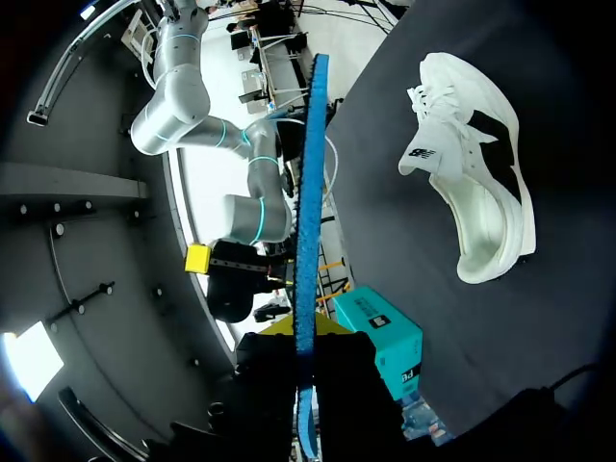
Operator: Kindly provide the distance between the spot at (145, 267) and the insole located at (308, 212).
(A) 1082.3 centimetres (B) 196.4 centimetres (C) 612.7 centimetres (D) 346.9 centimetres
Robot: (D) 346.9 centimetres
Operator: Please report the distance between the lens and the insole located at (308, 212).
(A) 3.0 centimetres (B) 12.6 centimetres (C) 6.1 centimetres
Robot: (C) 6.1 centimetres
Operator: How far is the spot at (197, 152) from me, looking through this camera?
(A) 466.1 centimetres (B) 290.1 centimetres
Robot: (B) 290.1 centimetres
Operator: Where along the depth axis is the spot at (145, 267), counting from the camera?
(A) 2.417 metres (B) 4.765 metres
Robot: (A) 2.417 metres
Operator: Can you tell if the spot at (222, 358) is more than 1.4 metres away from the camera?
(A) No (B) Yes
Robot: (B) Yes
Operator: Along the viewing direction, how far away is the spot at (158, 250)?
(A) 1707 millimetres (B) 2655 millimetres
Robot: (B) 2655 millimetres
